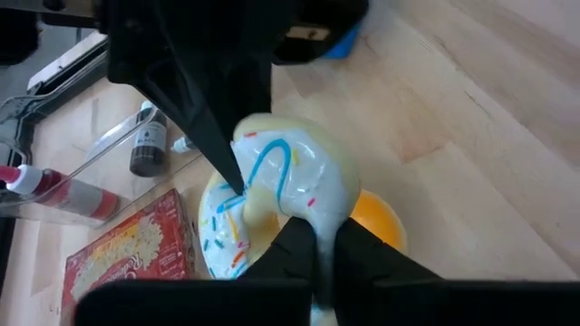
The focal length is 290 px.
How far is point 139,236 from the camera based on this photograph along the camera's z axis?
0.294 meters

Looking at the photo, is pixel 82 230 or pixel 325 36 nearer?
pixel 325 36

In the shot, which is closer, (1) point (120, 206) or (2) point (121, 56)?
(2) point (121, 56)

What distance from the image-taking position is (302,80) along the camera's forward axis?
0.329 metres

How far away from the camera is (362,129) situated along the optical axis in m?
0.274

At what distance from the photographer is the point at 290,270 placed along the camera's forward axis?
6.1 centimetres

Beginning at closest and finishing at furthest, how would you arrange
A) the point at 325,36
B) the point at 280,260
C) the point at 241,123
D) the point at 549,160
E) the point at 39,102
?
the point at 280,260, the point at 241,123, the point at 325,36, the point at 549,160, the point at 39,102

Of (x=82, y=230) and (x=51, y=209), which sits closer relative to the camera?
(x=51, y=209)

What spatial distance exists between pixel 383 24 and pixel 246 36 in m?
0.255

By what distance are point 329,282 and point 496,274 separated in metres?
0.164

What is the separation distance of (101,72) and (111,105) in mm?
97

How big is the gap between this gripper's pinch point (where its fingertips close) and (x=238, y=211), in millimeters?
32

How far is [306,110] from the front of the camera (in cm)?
30.8

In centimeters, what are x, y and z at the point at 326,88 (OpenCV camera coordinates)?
(3.6, -8.2, 31.1)

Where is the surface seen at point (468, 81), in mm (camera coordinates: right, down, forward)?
(153, -73, 254)

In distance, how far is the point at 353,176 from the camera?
3.62 inches

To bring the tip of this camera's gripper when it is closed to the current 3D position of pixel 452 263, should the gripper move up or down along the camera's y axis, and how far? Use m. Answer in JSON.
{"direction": "down", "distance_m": 0.048}

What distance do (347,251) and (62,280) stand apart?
0.399m

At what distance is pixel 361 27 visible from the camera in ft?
1.082

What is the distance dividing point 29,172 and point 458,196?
1.254 feet

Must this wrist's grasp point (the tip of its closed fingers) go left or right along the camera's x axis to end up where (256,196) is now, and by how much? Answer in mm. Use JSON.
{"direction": "left", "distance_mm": 23}

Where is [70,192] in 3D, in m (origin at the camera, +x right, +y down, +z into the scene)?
(-0.227, 0.027, 0.296)

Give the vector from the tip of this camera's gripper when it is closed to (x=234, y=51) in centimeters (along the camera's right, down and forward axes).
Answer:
(-3.3, -6.5, 0.7)

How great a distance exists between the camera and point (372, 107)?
0.279 m

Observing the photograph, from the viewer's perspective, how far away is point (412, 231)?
219 millimetres

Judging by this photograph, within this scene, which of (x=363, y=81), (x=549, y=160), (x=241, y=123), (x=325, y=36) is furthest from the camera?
(x=363, y=81)

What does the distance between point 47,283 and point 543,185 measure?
0.500 meters
